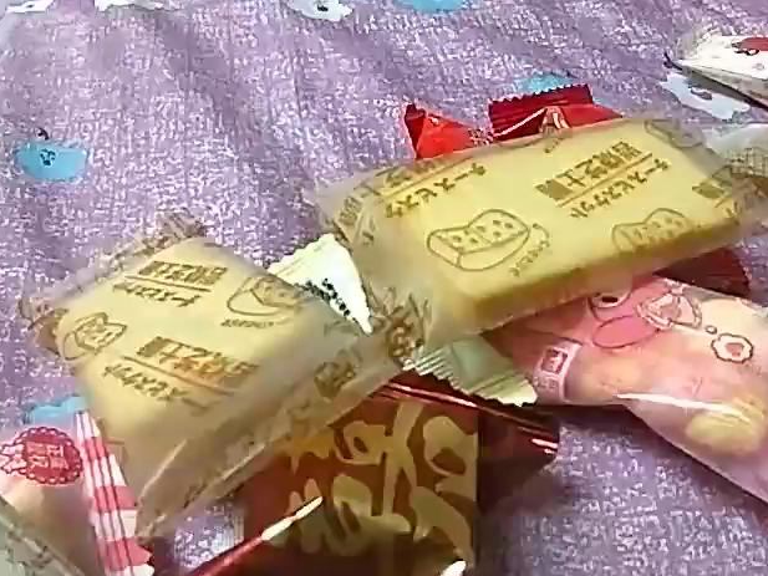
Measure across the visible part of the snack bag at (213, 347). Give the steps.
True size ≈ 3.7 cm
Endpoints: (94, 416), (309, 292)
Apparent size = √((309 − 94)² + (416 − 292)²) = 248 px
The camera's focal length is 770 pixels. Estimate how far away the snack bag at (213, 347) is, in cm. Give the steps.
Depth = focal length × true size ÷ apparent size = 770 × 3.7 ÷ 248 = 11.5 cm
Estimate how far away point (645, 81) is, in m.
0.210
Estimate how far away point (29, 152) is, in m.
0.186
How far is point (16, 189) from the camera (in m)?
0.178
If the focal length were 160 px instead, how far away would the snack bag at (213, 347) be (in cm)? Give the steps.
Depth = focal length × true size ÷ apparent size = 160 × 3.7 ÷ 248 = 2.4 cm
